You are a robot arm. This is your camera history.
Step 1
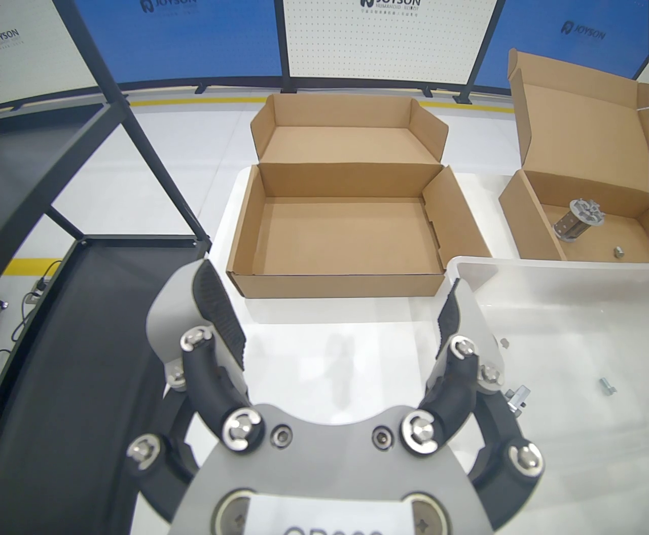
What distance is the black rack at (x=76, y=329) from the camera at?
469 mm
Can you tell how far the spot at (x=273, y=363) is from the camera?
284 mm
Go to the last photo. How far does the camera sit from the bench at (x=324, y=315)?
316 mm
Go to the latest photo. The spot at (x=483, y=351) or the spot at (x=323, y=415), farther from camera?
the spot at (x=323, y=415)
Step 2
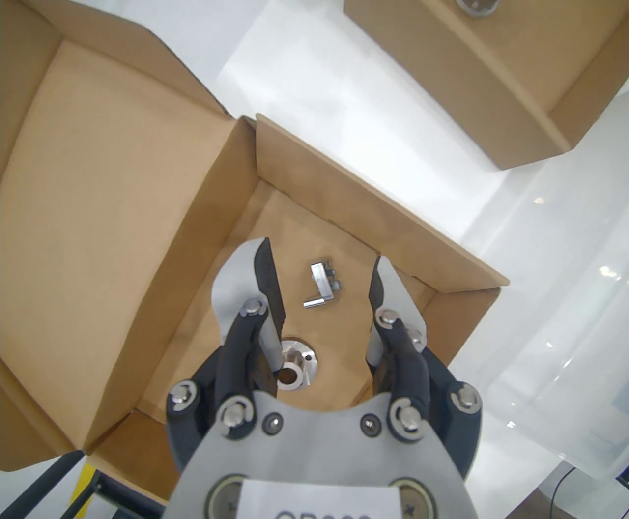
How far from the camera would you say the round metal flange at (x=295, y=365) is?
225 mm
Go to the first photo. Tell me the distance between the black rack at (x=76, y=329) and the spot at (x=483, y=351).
689 mm
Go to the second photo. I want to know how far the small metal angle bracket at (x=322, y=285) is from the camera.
220 mm
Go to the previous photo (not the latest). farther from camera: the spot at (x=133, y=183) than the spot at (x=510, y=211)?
yes
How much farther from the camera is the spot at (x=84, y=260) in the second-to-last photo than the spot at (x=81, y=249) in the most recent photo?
387 mm
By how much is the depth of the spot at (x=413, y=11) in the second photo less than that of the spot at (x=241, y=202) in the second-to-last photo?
266 mm
